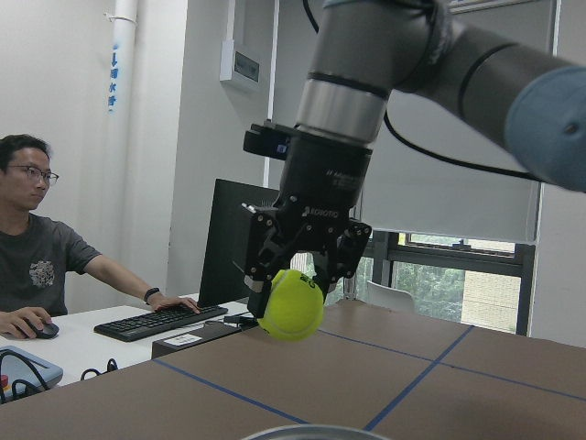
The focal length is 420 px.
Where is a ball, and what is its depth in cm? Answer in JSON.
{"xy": [294, 312], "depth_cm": 40.3}
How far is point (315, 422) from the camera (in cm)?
58.8
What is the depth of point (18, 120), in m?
2.132
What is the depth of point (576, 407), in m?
0.708
